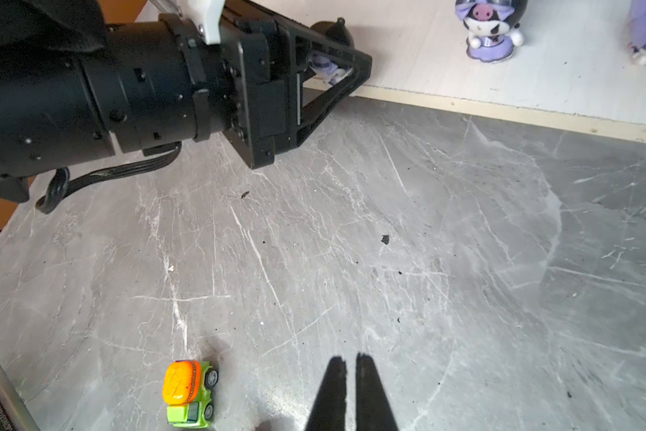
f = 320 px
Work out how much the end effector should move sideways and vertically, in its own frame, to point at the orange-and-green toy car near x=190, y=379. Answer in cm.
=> left: 12.6 centimetres, down: 15.7 centimetres
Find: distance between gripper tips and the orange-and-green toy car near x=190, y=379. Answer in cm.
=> approx. 22.7 centimetres
